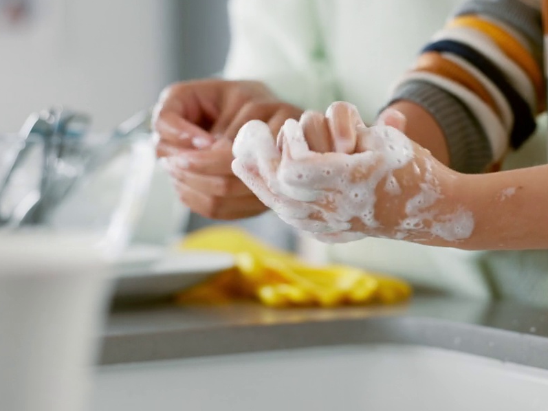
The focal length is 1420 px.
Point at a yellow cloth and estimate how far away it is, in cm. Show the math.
Pixel: (283, 277)
Edges: (181, 247), (408, 297)
Apparent size = √((408 − 181)² + (297 − 247)²) = 232 px
Actual size ≈ 20.0 cm
Depth = focal length × actual size / apparent size = 1420 × 20.0 / 232 = 122.4 cm
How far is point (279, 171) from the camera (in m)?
0.762
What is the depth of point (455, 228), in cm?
80.4
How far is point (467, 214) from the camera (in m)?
0.802
